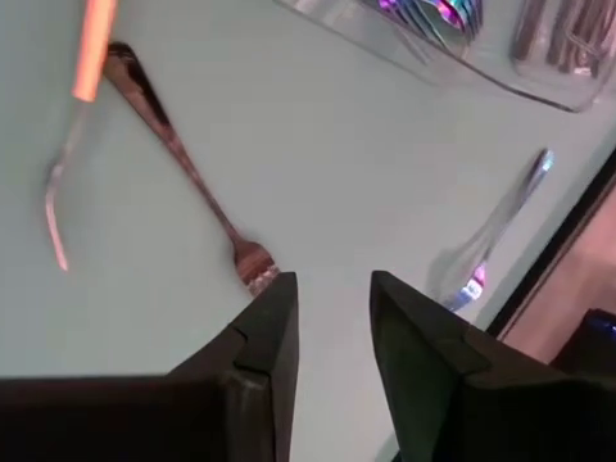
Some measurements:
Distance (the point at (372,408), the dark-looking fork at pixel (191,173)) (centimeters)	30.9
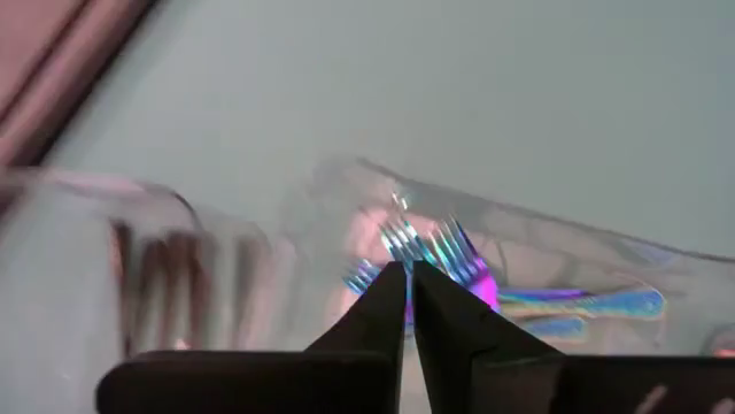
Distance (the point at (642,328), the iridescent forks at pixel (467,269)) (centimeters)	12.2
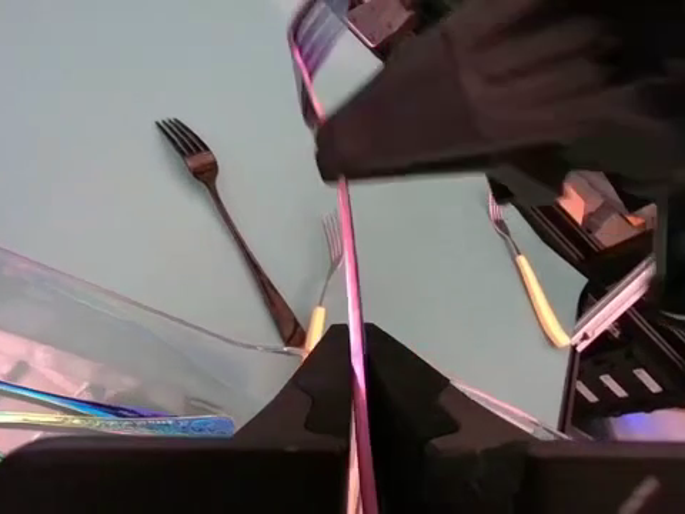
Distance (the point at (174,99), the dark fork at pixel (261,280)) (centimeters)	17.2
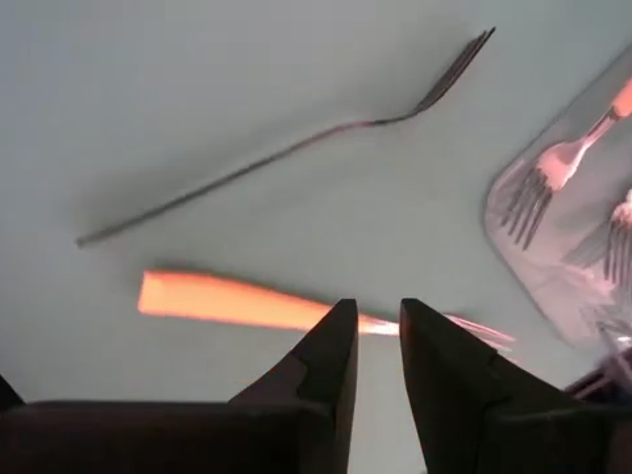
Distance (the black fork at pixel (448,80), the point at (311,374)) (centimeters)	18.4
